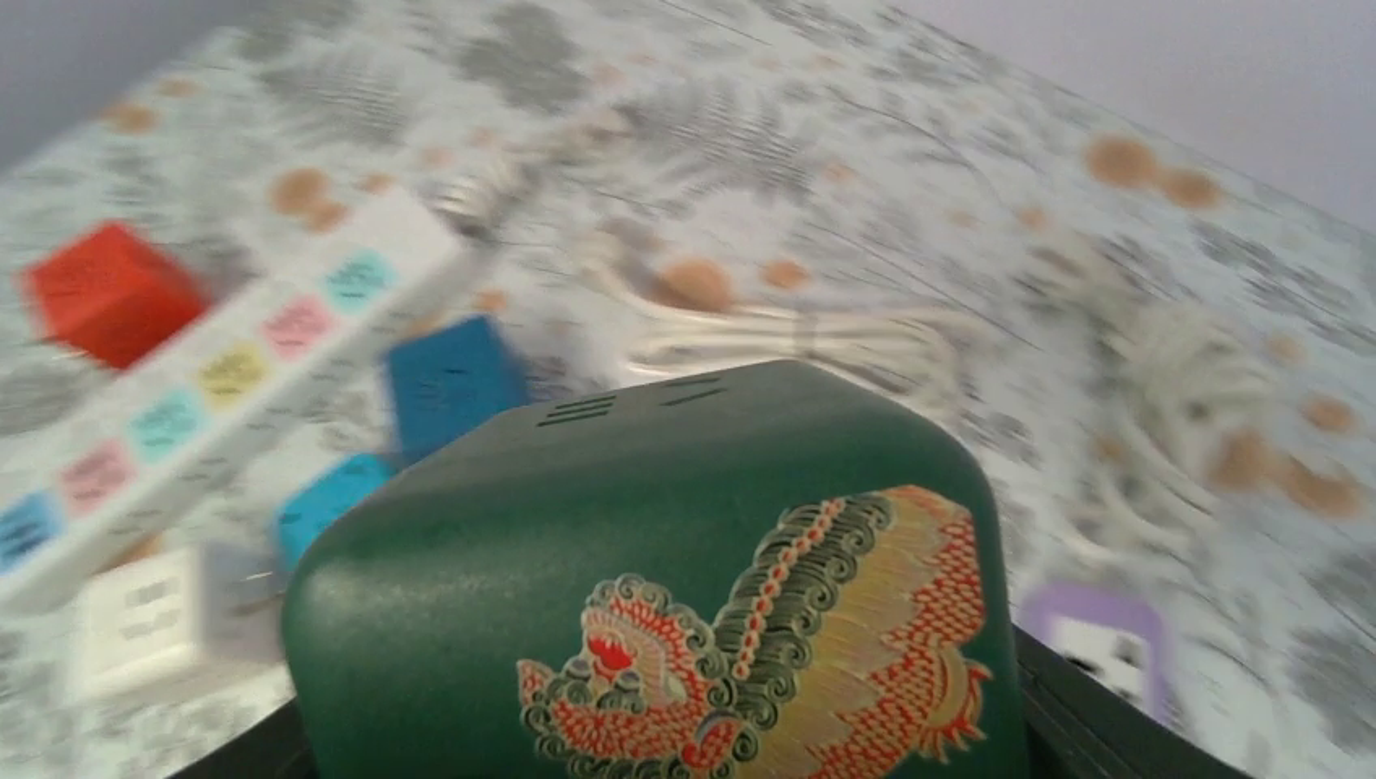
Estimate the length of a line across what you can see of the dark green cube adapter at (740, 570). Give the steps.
True span ≈ 5.5 cm
Opposite edges: (299, 570), (1003, 570)
Apparent span = 1003 − 299 = 704 px
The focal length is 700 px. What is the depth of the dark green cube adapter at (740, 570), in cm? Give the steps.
Distance from the camera = focal length × true span / apparent span = 700 × 5.5 / 704 = 5.5 cm
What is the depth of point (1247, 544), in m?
0.313
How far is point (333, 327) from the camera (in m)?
0.387
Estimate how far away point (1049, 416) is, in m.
0.349
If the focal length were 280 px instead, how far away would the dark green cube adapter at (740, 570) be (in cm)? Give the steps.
Distance from the camera = focal length × true span / apparent span = 280 × 5.5 / 704 = 2.2 cm
